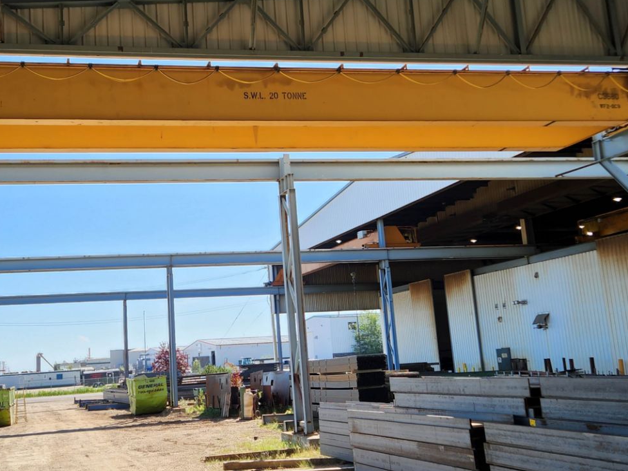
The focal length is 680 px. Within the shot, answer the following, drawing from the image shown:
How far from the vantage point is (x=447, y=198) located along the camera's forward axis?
22.5m

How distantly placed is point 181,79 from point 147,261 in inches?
646

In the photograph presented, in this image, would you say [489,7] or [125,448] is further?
[125,448]

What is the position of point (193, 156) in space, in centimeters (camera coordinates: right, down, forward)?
(-250, -163, 1378)

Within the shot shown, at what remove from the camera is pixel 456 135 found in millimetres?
10846

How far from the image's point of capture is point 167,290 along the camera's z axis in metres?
26.5

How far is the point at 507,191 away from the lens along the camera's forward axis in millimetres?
20609

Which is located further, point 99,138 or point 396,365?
point 396,365

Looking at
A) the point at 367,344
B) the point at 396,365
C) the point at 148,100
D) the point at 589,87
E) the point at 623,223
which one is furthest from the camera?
the point at 367,344

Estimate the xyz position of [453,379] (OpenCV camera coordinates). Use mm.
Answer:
(1662, 1748, 8402)

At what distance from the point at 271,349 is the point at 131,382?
52578mm

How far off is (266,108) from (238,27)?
5.77 ft

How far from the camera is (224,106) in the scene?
925 centimetres

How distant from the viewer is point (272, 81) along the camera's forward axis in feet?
31.1

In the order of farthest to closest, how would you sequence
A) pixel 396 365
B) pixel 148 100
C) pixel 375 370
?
pixel 396 365
pixel 375 370
pixel 148 100

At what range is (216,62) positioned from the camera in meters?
10.4

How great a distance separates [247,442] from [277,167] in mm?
5814

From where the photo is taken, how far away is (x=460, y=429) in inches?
290

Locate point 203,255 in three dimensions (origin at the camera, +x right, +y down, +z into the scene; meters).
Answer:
(-4.09, 0.74, 24.58)

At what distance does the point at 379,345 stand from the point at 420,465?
7231cm

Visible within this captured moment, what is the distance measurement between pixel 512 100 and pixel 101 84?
5799 millimetres

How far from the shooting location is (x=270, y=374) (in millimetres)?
22523
